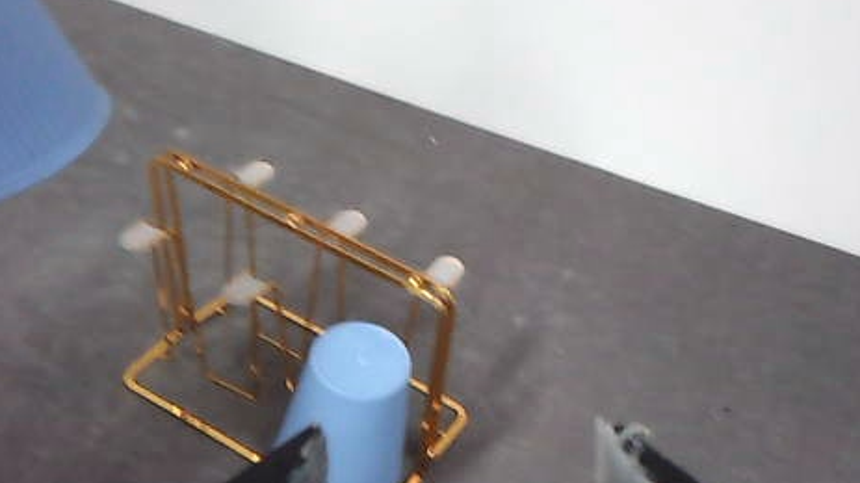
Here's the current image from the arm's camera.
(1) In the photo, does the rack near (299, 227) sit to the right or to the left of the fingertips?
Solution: Left.
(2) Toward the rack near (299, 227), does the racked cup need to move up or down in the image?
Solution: Up.
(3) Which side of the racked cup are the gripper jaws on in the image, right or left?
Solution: Right.
